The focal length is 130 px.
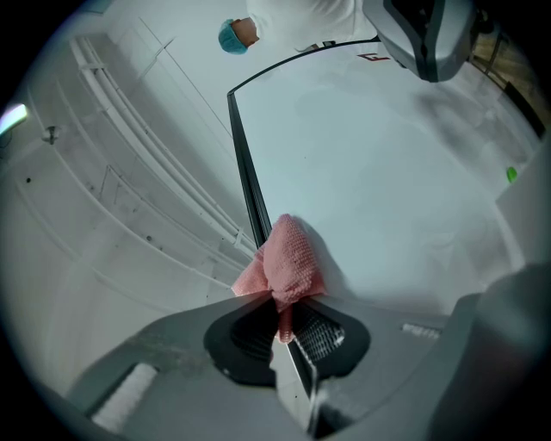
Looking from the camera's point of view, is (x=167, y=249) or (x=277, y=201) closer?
(x=277, y=201)

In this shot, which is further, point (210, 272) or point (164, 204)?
point (210, 272)

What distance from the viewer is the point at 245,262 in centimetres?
239.1

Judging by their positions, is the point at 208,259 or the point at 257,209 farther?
the point at 208,259

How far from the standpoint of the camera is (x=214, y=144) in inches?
50.84

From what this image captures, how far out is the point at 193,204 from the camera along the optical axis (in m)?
1.189

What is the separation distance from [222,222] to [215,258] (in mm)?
643

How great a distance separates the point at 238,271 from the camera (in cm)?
215.9

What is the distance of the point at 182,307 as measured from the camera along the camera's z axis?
1.372m

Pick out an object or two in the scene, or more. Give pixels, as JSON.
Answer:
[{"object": "pink cloth", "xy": [288, 263]}]

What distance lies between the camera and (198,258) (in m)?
1.936

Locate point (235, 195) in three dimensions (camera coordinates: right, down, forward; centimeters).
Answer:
(-61.8, -42.2, 180.2)

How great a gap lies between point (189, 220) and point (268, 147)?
7.142 feet

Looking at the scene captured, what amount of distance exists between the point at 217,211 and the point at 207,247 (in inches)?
22.17

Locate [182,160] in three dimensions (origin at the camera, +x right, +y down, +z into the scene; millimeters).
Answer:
(-1249, -829, 1367)

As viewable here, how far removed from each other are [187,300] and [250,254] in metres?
1.174

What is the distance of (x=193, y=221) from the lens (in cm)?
184.6

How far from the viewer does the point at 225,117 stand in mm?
1097
